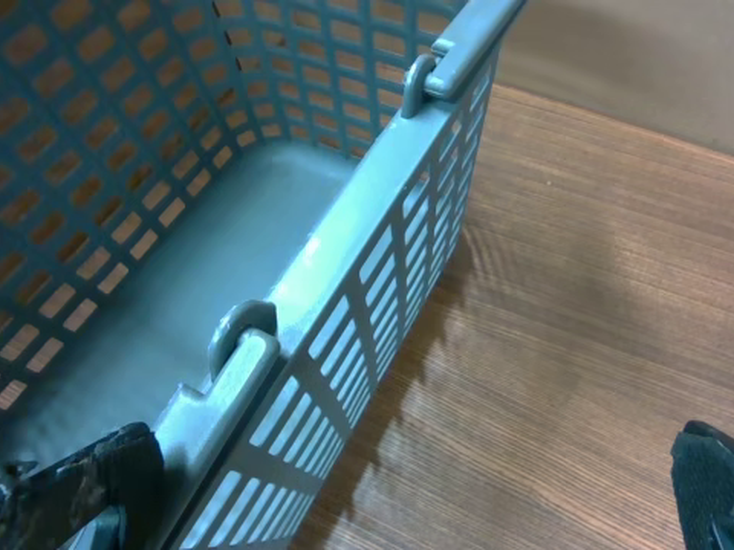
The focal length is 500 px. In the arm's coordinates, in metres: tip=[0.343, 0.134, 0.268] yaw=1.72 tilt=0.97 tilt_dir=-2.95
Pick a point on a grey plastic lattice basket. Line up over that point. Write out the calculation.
Grey plastic lattice basket: pixel (141, 116)
Going straight down, the gripper lands at: (443, 524)
Error right in the picture ~ -0.221 m
Error up in the picture ~ 0.267 m
Picture right, in the arm's axes = (cos(yaw), sin(yaw)) = (cos(1.72), sin(1.72)) = (-0.149, 0.989)
Picture up, in the arm's axes = (-sin(yaw), cos(yaw)) = (-0.989, -0.149)
Move = error right * picture right + error up * picture up = -0.221 * (-0.149, 0.989) + 0.267 * (-0.989, -0.149) = (-0.231, -0.258) m
Target = tip + move = (0.343, 0.134) + (-0.231, -0.258) = (0.112, -0.124) m
Distance to move = sqrt((-0.231)**2 + (-0.258)**2) = 0.346 m
Lined up before moving (within 0.02 m)? 0.346 >= 0.02, so no
